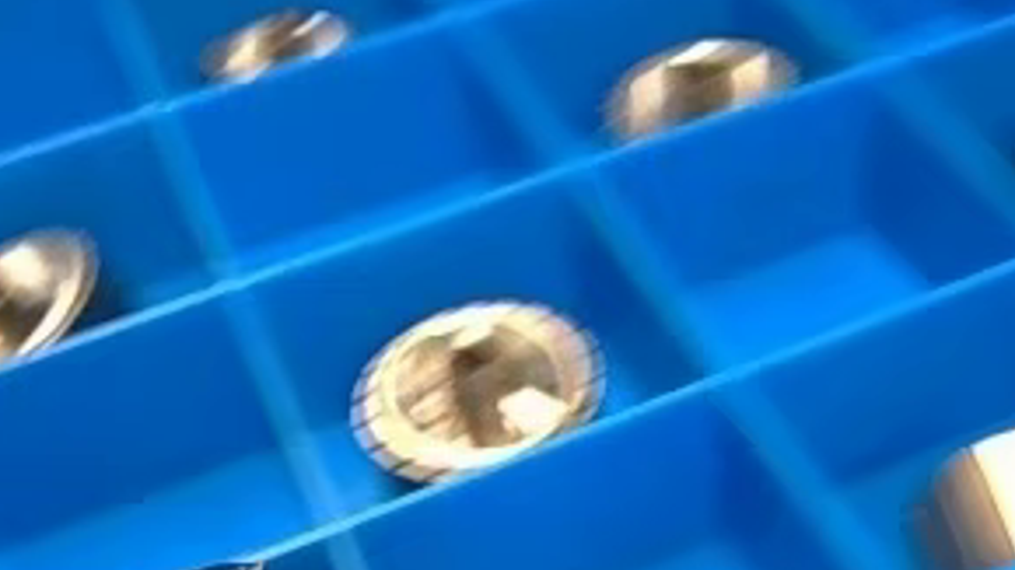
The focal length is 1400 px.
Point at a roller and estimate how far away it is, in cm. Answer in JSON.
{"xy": [481, 389], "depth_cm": 19.7}
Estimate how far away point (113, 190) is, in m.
0.22
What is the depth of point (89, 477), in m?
0.20
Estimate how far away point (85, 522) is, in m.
0.20
